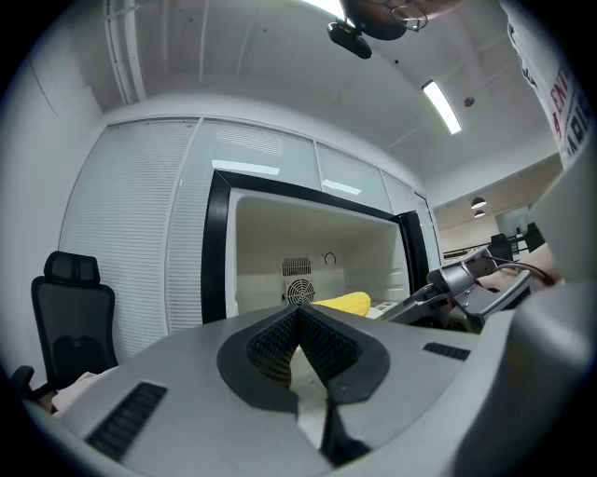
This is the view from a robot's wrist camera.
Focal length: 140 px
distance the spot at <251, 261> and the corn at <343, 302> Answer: 22.4 centimeters
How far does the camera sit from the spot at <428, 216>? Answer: 233.0 centimeters
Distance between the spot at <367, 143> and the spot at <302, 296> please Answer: 227.8 centimeters
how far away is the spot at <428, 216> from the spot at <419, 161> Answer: 139.5 centimeters
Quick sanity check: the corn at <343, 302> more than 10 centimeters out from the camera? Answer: yep
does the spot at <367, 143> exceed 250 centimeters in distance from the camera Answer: nope
